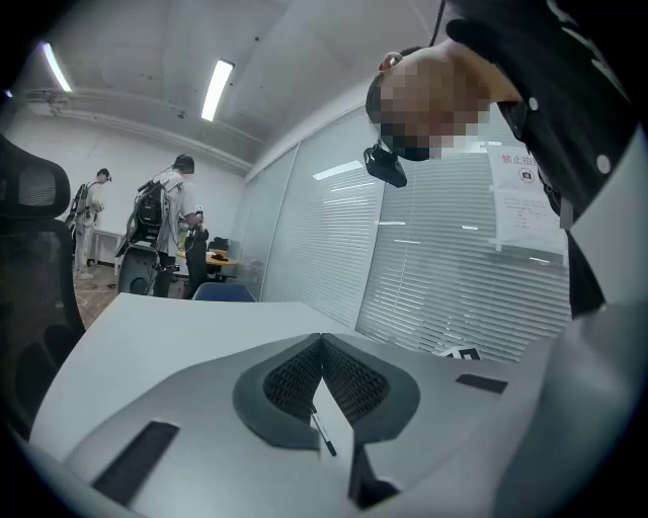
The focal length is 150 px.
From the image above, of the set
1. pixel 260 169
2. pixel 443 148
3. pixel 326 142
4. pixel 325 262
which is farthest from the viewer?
pixel 260 169

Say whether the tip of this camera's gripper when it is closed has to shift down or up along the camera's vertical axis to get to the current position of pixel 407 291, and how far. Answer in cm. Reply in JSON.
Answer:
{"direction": "down", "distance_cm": 9.7}

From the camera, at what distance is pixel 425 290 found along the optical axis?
0.555 m

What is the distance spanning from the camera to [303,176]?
1345 millimetres

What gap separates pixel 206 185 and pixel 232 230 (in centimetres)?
122.7

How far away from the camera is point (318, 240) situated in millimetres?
1059

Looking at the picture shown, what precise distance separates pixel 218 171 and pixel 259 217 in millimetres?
2333

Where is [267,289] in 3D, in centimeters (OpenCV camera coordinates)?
(-56.4, 33.3, 150.6)

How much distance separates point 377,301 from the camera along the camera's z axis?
70.0 cm

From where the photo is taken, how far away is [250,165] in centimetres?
287.2

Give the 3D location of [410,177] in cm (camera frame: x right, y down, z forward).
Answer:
(44.1, -40.3, 65.0)

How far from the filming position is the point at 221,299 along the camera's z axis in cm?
73.6

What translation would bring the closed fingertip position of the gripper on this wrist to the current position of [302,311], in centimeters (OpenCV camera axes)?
(-12.9, 26.8, 77.1)

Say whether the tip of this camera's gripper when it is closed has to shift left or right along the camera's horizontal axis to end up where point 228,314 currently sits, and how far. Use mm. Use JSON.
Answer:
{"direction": "left", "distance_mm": 437}

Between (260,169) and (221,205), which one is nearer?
(260,169)

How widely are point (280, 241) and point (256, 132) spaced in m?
3.159

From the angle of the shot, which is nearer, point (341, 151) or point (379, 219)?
point (379, 219)

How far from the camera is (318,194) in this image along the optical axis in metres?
1.136

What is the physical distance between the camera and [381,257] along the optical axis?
0.718 meters

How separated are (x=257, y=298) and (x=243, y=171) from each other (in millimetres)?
3321

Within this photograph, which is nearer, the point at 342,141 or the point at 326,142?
the point at 342,141

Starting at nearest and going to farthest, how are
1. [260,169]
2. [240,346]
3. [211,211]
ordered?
1. [240,346]
2. [260,169]
3. [211,211]

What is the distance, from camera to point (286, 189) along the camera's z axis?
5.077 ft

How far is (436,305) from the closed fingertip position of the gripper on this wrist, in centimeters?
62.1

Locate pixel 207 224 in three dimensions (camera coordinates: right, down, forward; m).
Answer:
(-2.680, -0.785, 3.010)

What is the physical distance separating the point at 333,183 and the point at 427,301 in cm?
93.8

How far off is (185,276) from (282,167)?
11.485ft
